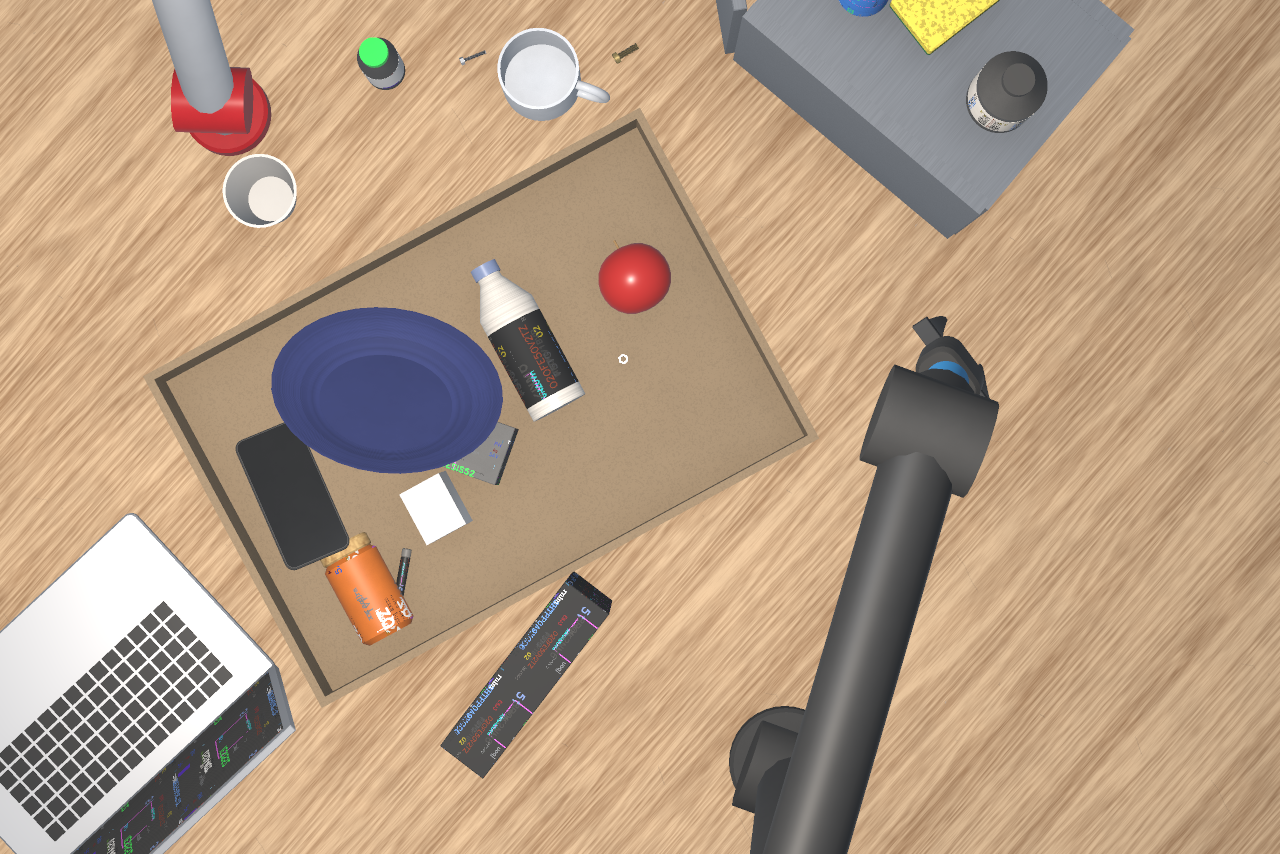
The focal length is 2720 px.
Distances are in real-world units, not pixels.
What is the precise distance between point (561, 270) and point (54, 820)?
81.0 centimetres

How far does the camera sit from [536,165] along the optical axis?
2.889 m

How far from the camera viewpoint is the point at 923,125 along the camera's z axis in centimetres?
268.1

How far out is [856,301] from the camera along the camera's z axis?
2.961 metres

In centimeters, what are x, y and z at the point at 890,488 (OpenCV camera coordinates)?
(22.4, 5.5, 242.9)

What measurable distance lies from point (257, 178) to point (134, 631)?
1.670 feet

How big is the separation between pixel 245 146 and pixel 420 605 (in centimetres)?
53.1

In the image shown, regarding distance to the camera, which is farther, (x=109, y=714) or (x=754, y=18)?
(x=109, y=714)

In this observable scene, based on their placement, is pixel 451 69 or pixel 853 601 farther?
pixel 451 69

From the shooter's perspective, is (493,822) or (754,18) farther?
(493,822)

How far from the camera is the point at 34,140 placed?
296.5 cm

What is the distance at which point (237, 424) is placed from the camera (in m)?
2.957

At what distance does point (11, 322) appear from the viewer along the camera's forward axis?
116.63 inches

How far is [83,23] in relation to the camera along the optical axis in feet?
9.735

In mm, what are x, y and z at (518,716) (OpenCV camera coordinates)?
(-120, 285, 2676)

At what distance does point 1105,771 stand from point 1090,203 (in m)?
0.618

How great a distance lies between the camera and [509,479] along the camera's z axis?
2.956m
